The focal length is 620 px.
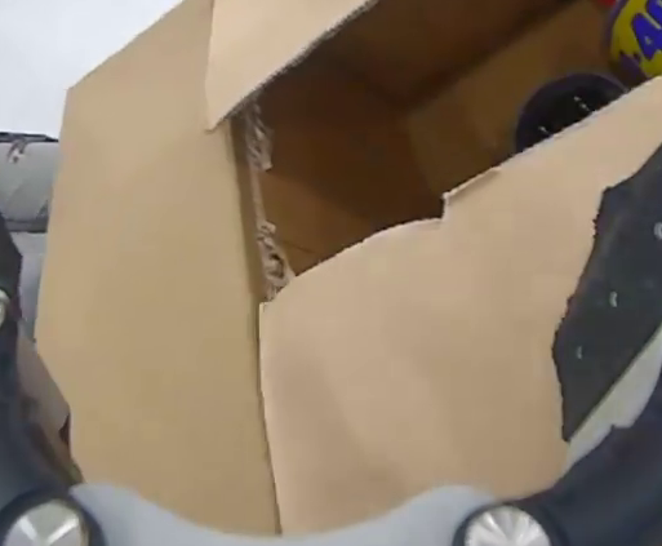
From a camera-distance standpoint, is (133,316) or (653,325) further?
(133,316)

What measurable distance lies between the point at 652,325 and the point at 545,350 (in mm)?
65

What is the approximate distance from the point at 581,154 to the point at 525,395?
57 mm

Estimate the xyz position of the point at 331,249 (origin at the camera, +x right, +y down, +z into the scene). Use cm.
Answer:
(-0.1, -0.9, 25.0)

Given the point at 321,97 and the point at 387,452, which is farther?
the point at 321,97

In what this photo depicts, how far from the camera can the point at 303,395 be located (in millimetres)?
190

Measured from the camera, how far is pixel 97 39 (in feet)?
7.373

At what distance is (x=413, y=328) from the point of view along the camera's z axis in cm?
16.8

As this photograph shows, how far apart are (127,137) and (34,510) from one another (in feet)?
0.828

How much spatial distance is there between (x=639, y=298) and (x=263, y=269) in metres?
0.150

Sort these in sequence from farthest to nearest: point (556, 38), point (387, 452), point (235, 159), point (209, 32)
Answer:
point (556, 38) → point (209, 32) → point (235, 159) → point (387, 452)

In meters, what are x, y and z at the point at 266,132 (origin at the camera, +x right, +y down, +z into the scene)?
(-0.028, -0.057, 0.251)

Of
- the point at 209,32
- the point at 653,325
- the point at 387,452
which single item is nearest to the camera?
the point at 653,325

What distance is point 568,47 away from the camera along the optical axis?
0.323 m

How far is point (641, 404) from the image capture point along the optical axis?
7.6cm

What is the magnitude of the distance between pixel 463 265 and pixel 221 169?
118mm

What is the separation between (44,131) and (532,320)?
248.9 centimetres

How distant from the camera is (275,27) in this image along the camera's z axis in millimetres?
236

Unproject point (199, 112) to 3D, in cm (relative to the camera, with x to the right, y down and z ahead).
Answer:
(-5.9, -6.8, 26.2)

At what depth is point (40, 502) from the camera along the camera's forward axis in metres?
0.067

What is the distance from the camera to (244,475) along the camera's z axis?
19.5 centimetres

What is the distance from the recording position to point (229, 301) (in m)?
0.219

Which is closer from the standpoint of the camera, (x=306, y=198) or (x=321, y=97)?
(x=306, y=198)
